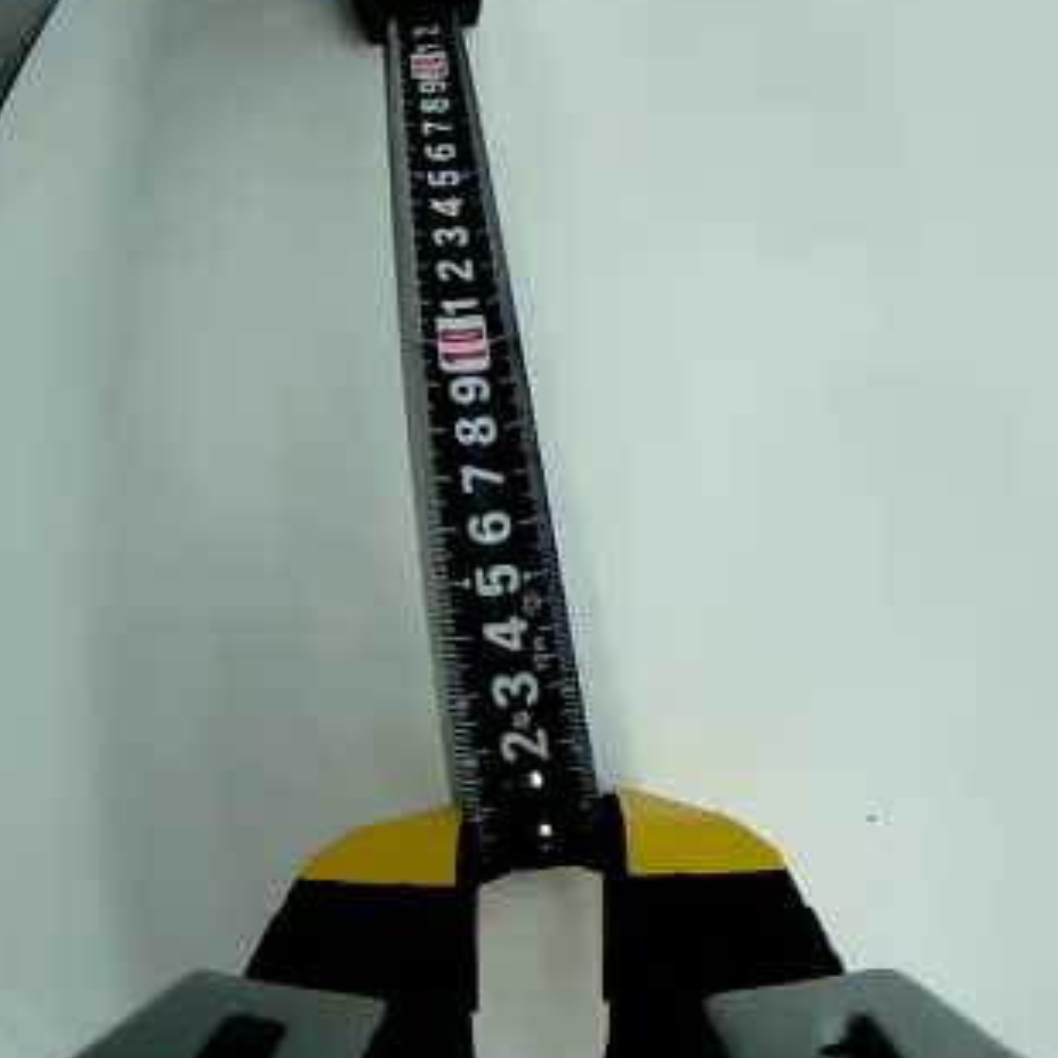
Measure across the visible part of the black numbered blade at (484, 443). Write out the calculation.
Actual size ≈ 2.4 cm
Edges: (416, 456), (534, 435)
Size in the image = sqrt((534 - 416)^2 + (456 - 435)^2) = 120 px
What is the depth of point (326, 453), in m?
0.151
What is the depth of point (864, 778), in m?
0.121
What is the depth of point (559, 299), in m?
0.161
